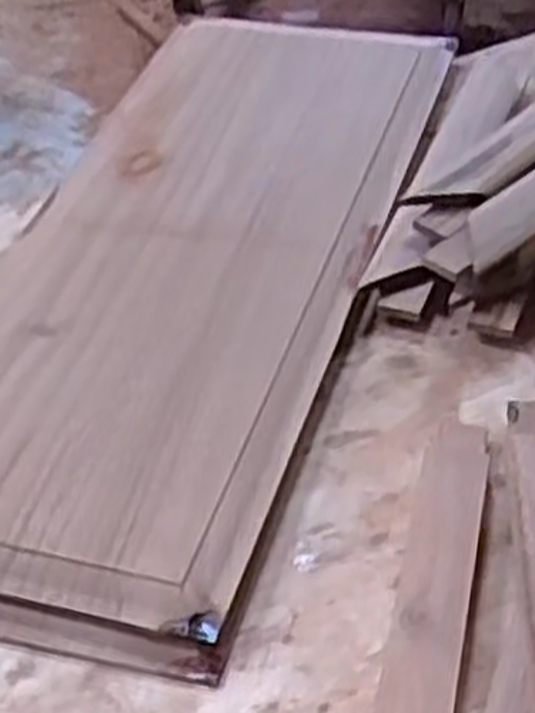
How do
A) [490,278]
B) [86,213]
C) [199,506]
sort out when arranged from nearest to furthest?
[199,506], [490,278], [86,213]

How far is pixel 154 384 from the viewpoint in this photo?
690 mm

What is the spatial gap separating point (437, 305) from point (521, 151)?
0.135 metres

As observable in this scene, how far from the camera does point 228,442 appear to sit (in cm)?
66.4

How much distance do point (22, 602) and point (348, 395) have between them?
0.252 metres

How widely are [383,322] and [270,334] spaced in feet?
0.260

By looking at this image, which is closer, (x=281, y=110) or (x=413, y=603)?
(x=413, y=603)

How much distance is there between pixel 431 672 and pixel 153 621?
0.499 ft

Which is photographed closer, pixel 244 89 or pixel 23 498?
pixel 23 498

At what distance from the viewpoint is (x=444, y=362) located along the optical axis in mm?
725

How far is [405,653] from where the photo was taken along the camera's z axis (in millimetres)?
538

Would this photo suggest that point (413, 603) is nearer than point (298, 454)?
Yes

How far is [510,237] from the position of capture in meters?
0.727

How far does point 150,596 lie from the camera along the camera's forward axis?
57.6 cm

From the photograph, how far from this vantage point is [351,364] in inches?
28.82

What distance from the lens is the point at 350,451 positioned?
675 millimetres

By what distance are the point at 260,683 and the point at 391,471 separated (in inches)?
6.64

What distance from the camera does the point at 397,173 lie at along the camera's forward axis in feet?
2.858

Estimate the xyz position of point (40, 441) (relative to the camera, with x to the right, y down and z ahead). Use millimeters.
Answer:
(-138, 52, 656)

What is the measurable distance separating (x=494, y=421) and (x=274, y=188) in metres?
0.287

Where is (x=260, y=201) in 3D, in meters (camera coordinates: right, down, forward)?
(-0.005, -0.116, 0.836)

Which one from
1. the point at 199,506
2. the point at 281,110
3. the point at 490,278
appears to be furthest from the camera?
the point at 281,110

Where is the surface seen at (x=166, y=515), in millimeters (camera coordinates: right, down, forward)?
(-58, 91, 613)
